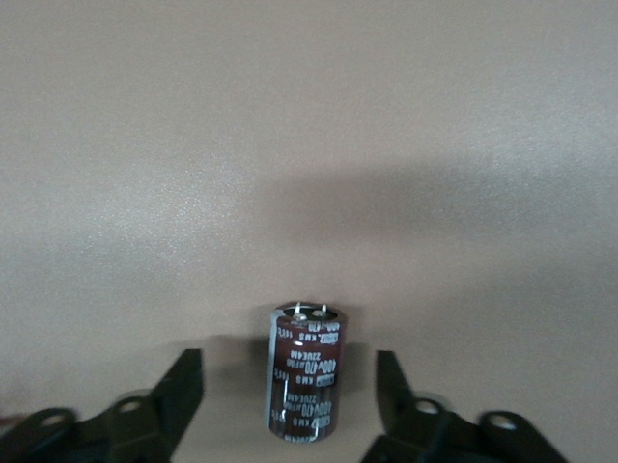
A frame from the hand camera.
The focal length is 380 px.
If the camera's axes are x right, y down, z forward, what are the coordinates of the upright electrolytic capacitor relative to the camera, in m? [-0.002, 0.051, 0.136]
